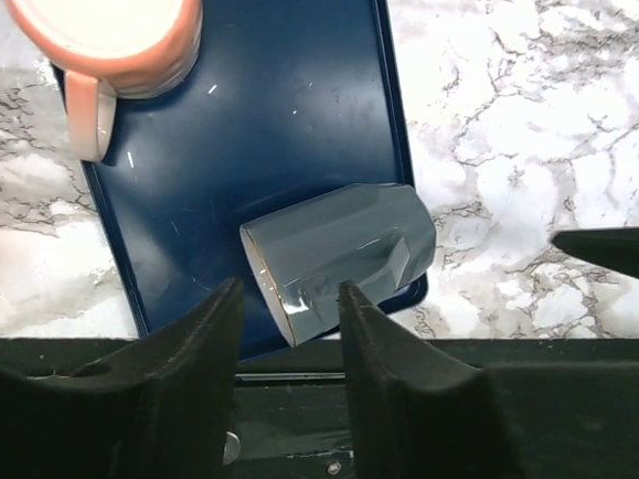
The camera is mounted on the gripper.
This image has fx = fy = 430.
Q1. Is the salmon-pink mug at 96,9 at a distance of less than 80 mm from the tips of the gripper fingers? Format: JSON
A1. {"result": false}

